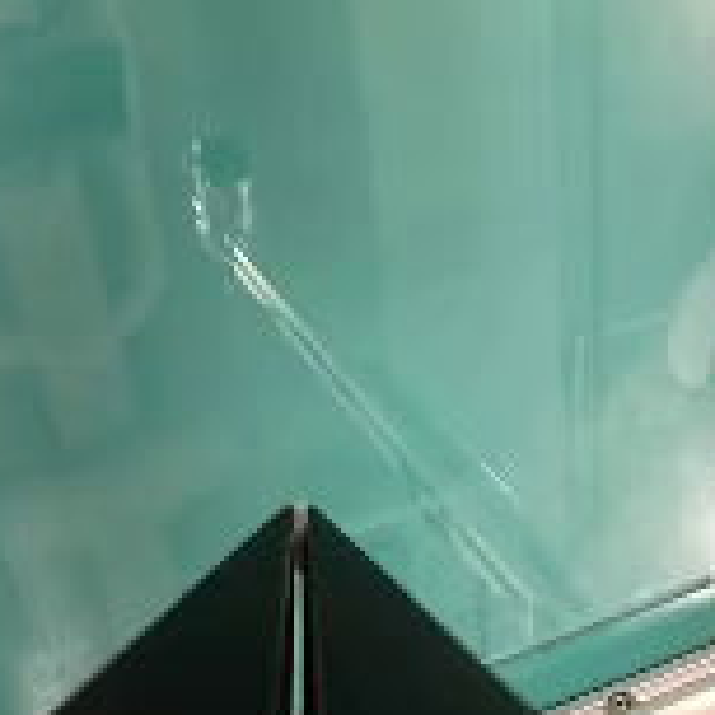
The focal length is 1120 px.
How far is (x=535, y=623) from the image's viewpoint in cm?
35.8

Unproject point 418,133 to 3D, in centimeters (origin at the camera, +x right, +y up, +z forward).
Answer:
(1.5, 5.4, 27.2)

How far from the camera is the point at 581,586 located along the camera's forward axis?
0.358m

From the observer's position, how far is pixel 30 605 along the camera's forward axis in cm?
28.8

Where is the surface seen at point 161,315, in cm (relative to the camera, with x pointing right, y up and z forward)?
(-4.7, 1.0, 26.8)

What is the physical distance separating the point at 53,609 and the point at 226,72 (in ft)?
0.478

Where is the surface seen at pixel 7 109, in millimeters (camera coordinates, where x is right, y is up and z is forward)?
(-74, 53, 235)

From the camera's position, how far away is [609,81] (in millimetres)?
285

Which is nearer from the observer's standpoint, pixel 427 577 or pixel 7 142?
pixel 7 142

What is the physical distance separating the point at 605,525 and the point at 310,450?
0.106 meters

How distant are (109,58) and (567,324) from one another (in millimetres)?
144

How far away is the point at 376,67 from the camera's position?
0.858 ft

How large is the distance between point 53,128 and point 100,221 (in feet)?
0.078

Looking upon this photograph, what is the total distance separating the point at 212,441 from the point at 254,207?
0.063 m

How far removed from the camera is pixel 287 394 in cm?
29.0

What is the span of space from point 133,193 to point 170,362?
44 mm

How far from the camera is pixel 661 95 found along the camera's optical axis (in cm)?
29.3

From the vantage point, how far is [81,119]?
9.52 inches

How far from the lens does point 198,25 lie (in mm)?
243
